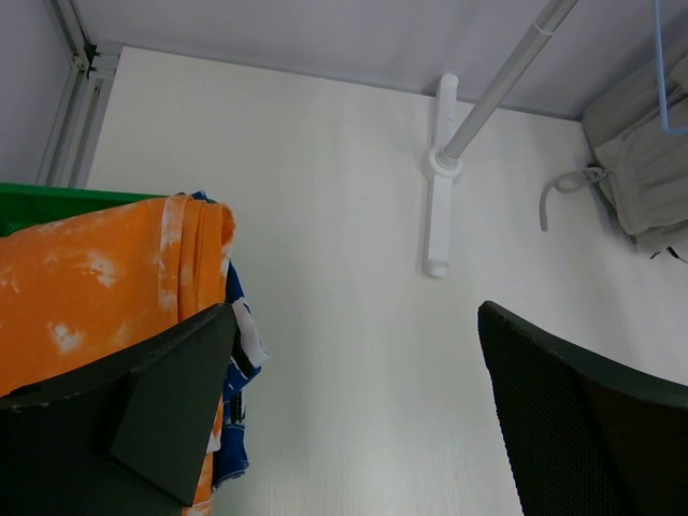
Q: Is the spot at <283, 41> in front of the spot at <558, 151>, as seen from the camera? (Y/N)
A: Y
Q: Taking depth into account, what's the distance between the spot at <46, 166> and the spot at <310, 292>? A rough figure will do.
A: Looks like 37 cm.
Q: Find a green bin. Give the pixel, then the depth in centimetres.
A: <43, 199>, 43 cm
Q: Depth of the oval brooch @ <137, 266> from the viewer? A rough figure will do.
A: I can't see the oval brooch here.
